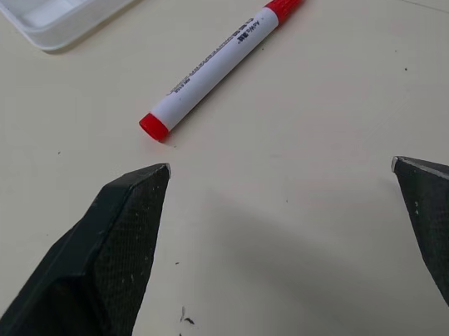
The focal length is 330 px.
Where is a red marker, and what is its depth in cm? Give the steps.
Location: (224, 58)
Edge pixels: (216, 49), (234, 67)
Size in the image = sqrt((234 - 216)**2 + (67 - 49)**2) = 25 px
True size ~ 1.4 cm
Distance from the camera = focal length * true size / size in the image = 330 * 1.4 / 25 = 18.5 cm
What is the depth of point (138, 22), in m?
0.213
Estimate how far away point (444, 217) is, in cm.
7.6
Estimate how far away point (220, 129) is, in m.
0.167
